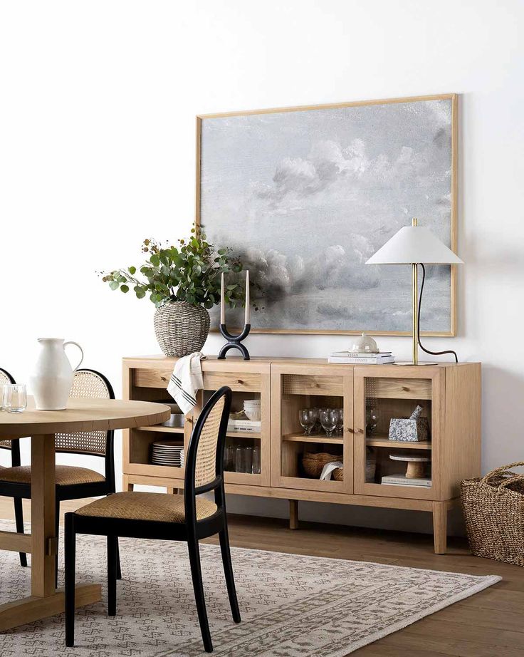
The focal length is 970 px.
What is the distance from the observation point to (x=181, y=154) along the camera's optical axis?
199 inches

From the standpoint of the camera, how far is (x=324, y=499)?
426 centimetres

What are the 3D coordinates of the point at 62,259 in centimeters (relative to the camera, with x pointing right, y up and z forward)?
(-111, 38, 540)

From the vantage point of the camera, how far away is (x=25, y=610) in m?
3.03

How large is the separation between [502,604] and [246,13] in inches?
122

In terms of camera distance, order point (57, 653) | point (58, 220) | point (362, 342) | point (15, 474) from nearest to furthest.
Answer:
point (57, 653) < point (15, 474) < point (362, 342) < point (58, 220)

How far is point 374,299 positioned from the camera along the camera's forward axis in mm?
4555

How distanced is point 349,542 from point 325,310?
1.10 metres

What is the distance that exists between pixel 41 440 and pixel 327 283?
1961mm

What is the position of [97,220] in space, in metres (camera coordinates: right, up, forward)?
(-0.90, 0.59, 5.28)

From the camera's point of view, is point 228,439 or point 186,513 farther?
point 228,439

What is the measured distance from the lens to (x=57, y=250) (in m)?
5.42

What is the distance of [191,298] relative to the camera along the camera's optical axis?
4.67 metres

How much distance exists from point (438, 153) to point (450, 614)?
2136 mm

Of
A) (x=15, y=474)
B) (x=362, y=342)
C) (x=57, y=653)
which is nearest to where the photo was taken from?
(x=57, y=653)

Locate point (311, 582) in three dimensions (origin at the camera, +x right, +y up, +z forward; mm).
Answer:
(180, -924, 3537)

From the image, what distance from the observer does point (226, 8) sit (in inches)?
194

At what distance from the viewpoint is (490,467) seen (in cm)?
435

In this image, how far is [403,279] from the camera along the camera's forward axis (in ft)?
14.8

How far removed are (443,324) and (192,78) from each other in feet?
6.04

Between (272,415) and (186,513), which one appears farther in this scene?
(272,415)

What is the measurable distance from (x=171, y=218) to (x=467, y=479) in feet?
6.70

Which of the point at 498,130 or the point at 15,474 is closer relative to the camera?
the point at 15,474
